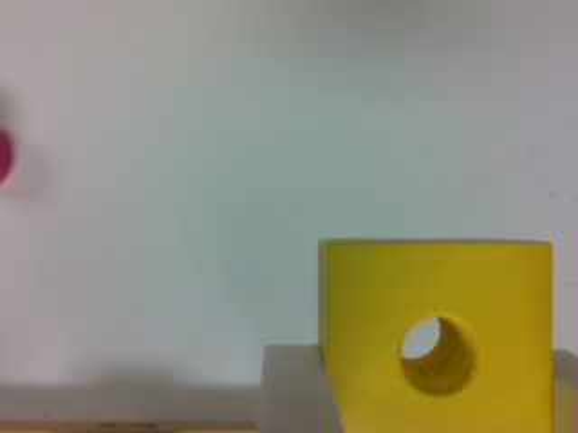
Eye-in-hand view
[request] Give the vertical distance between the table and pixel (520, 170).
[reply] Its height is 0.0 inches.
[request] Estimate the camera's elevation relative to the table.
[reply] It's 11.9 inches up.
